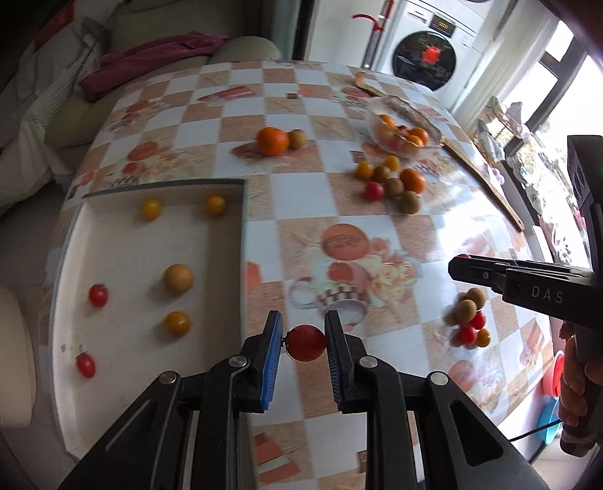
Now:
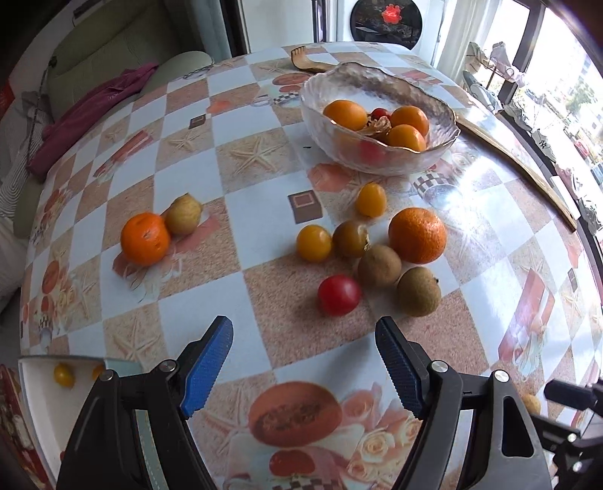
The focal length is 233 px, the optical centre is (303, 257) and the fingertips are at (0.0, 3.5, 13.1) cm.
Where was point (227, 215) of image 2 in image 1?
[317, 148]
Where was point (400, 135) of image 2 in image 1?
[411, 138]
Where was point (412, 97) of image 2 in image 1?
[423, 124]
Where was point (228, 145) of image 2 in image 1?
[316, 117]
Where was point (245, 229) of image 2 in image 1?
[327, 157]
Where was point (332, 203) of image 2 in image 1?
[372, 160]
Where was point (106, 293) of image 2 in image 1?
[221, 164]
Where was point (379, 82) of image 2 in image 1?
[406, 111]
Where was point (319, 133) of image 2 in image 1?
[372, 127]
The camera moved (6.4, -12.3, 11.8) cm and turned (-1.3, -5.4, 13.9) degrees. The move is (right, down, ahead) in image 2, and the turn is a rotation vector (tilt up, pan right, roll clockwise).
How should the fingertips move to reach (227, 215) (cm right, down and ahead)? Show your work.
Same point in image 1: (317, 148)
Lens distortion: small
Without the rotation = (317, 148) rotated by (1.3, 5.4, -13.9) degrees = (311, 138)
Parallax in x = 311 − 227 = 84 px
Pixels from centre = 311 − 303 = 8 px
Depth = (focal length × move right − pixels from centre × move ahead) / parallax = (233 × 6.4 − 8 × 11.8) / 84 = (1491.2 − 94.4) / 84 = 1396.8 / 84 = 16.6 cm
Right of the camera ≈ -5.8 cm
Down from the camera ≈ -3.2 cm
From the fingertips = (right, down, depth) − fingertips = (-5.8, -3.2, 16.6) − (0.0, 3.5, 13.1) = (-5.8, -6.7, 3.5) cm
If I closed now, would that point be between the fingertips? no
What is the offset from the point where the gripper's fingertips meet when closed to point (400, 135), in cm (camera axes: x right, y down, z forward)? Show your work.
Same point in image 1: (411, 138)
Lens distortion: too large to triangulate
Depth ≈ 14.4 cm
Right of the camera ≈ 7.1 cm
Down from the camera ≈ -9.0 cm
From the fingertips = (right, down, depth) − fingertips = (7.1, -9.0, 14.4) − (0.0, 3.5, 13.1) = (7.1, -12.5, 1.3) cm
If I closed now, would that point be between the fingertips? no
